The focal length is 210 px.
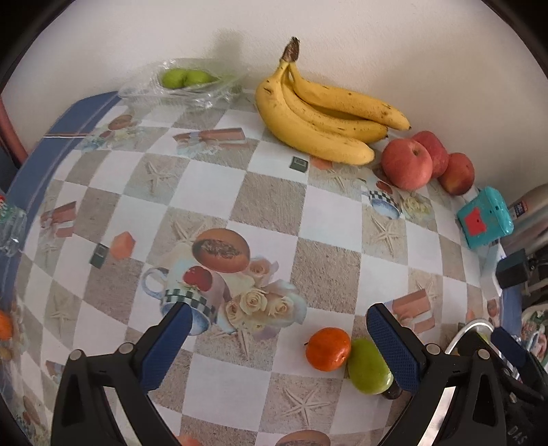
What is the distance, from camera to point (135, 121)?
9.13 inches

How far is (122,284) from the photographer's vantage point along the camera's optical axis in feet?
0.502

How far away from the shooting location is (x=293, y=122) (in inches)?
8.46

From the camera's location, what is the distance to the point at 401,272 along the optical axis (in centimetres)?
19.8

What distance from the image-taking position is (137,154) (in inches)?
8.03

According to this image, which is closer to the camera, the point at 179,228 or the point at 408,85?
the point at 179,228

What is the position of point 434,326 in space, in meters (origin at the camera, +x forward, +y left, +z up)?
(0.180, -0.183, -0.099)

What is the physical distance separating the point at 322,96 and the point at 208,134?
0.154 metres

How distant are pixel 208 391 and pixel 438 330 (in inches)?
9.93

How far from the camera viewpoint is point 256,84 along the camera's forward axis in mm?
281

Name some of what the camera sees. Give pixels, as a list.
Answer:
- clear plastic tray [178,89]

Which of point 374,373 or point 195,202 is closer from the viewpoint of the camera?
point 374,373

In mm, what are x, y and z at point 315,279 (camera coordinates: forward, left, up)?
(183, -33, -34)

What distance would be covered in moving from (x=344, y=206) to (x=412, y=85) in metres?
0.262

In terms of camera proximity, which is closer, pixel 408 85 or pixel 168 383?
pixel 168 383

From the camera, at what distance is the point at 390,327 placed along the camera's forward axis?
0.259 ft

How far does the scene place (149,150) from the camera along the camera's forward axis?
8.24 inches

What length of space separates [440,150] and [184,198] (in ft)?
1.179
